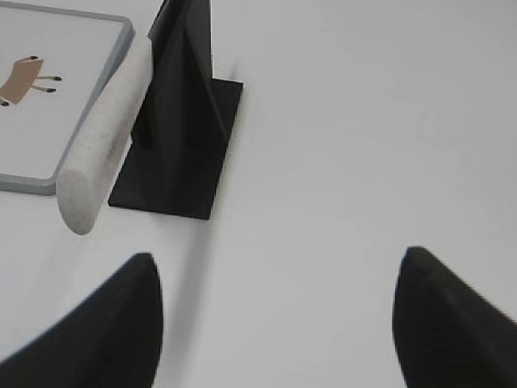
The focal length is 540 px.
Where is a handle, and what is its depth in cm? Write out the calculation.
Pixel: (96, 152)
Opposite edges: (84, 123), (125, 141)
Size in pixels = sqrt((125 - 84)**2 + (141 - 123)**2) = 45 px
Actual size ~ 2.2 cm
Distance = focal length * actual size / size in pixels = 540 * 2.2 / 45 = 26.4 cm
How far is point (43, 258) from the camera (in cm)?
37.9
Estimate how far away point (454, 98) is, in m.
0.519
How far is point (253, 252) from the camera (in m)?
0.396
